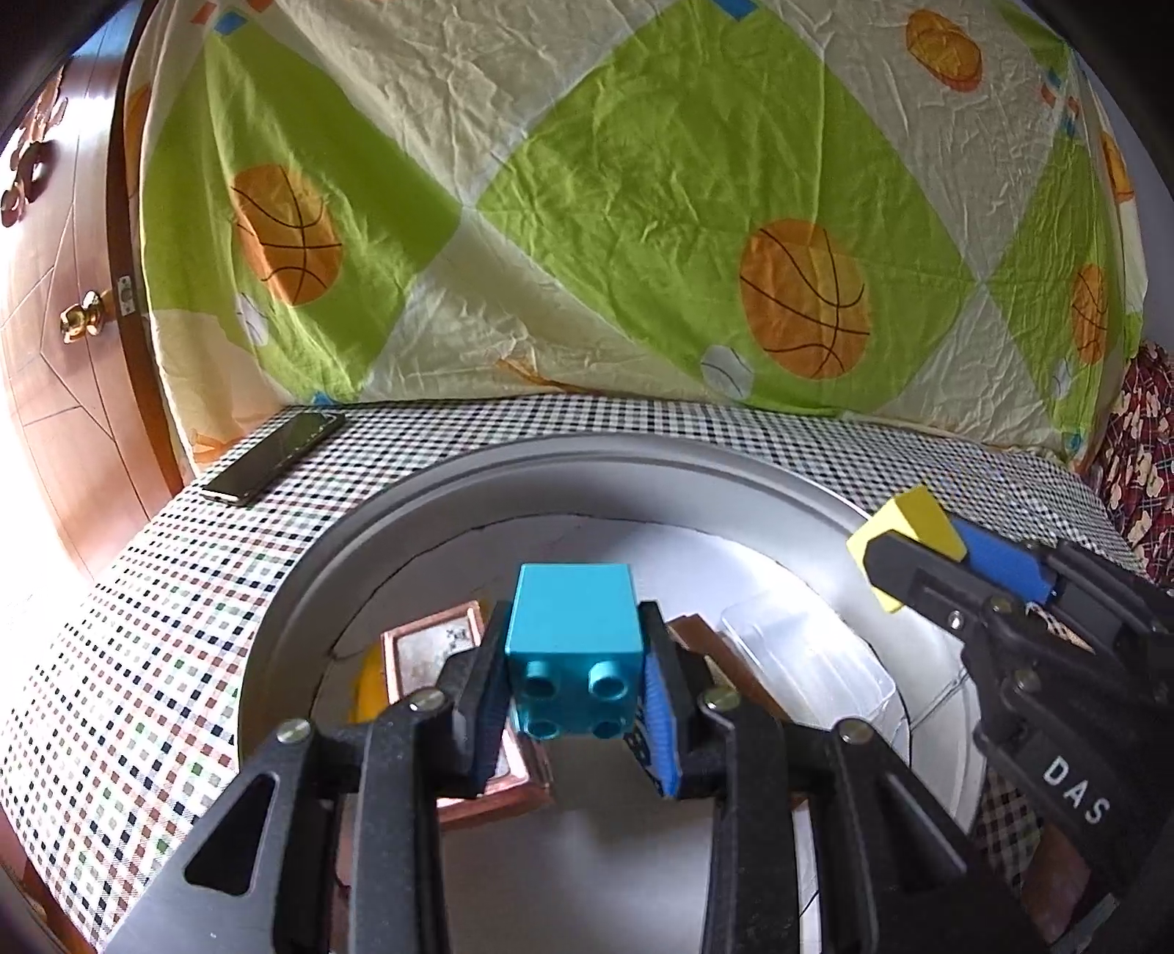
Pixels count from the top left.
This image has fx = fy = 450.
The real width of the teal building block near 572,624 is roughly three centimetres.
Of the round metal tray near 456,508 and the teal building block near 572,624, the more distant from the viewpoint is the round metal tray.
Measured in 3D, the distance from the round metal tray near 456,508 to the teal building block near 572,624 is fourteen centimetres.
